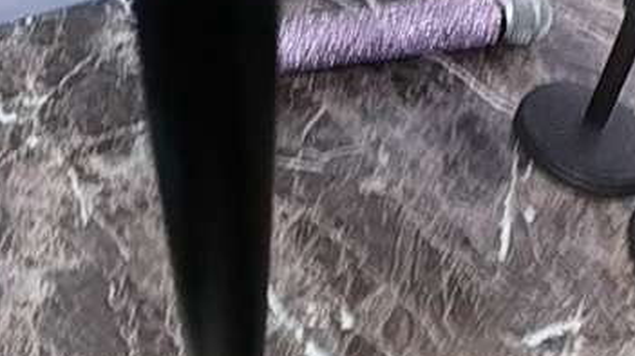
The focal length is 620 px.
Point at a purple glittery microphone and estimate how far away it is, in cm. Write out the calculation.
Location: (509, 15)
Opposite edges: (410, 0), (417, 56)
Apparent size = sqrt((417 - 410)^2 + (56 - 0)^2) = 56 px
Real size: about 4.3 cm
Depth = focal length * real size / apparent size = 620 * 4.3 / 56 = 47.6 cm
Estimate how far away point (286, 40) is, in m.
0.427
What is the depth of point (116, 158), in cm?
39.0
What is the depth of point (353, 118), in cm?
41.2
